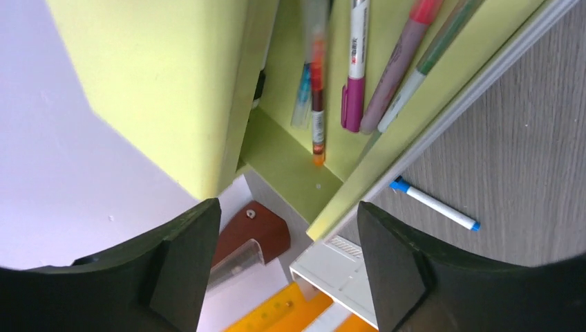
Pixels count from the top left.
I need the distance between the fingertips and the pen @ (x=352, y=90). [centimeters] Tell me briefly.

9.1 cm away.

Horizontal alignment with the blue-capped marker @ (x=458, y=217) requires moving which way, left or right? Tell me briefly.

Right, as far as I can tell.

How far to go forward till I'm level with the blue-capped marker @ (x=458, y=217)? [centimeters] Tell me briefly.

6.3 cm more.

